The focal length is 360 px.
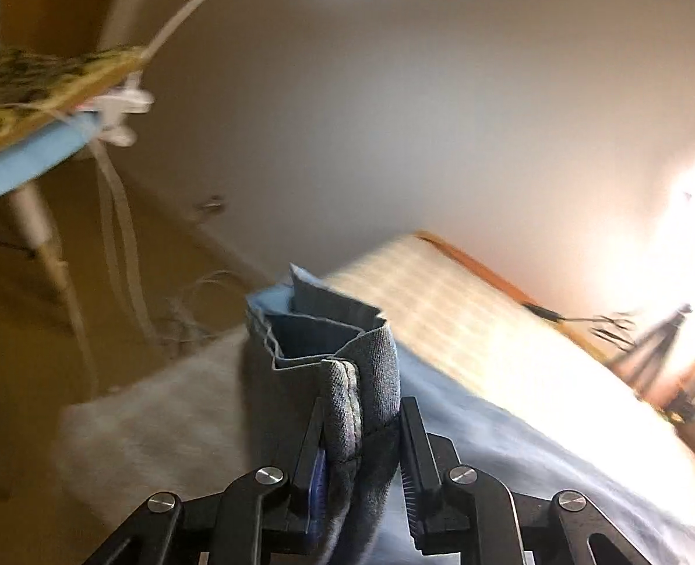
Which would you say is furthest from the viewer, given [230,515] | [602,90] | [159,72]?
[159,72]

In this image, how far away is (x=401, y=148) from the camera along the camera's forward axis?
632 mm

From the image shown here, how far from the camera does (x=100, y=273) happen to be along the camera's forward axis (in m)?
0.659

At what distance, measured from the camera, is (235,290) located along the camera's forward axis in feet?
2.686

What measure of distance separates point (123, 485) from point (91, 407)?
43mm

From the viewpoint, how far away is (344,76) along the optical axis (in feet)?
2.102

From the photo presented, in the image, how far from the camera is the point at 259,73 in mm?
724

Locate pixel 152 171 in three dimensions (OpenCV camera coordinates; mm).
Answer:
(-600, -352, 947)

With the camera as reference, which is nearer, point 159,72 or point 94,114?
point 94,114

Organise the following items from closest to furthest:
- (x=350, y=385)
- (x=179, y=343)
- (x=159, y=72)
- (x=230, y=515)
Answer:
(x=230, y=515)
(x=350, y=385)
(x=179, y=343)
(x=159, y=72)

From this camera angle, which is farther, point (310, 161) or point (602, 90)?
point (310, 161)

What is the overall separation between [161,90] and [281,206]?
60.8cm

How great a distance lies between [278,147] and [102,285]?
1.598 ft

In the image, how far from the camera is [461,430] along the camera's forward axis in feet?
0.714

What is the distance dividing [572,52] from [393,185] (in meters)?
0.430

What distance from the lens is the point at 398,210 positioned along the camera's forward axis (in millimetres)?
663

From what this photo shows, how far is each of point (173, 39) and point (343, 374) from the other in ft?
3.904

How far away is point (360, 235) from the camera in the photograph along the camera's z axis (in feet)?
2.328

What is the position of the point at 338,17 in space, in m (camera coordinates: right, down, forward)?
(-0.028, -0.564, 0.607)

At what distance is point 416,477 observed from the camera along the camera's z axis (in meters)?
0.072

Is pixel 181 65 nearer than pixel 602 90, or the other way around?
pixel 602 90

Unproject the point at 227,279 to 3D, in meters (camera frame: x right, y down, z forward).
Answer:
(-0.292, -0.011, 0.837)

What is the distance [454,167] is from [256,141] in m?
0.451
